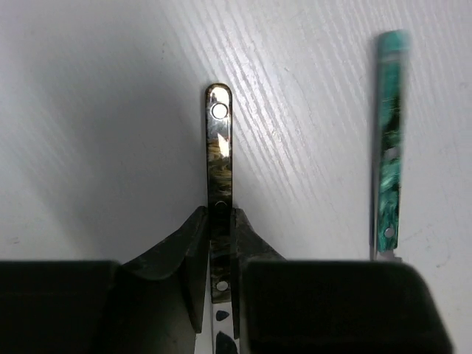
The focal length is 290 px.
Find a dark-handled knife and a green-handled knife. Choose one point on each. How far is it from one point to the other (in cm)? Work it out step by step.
Dark-handled knife: at (219, 158), depth ≈ 13.3 cm
Green-handled knife: at (389, 140), depth ≈ 14.6 cm
Gap in the image plane ≈ 8.6 cm
Depth gap = 14.6 - 13.3 = 1.3 cm
Distance = √(gap in the image plane² + depth gap²) = √(8.6² + 1.3²) = 8.7 cm
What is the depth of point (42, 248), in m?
0.142
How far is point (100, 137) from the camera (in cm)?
13.0
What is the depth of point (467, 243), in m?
0.180
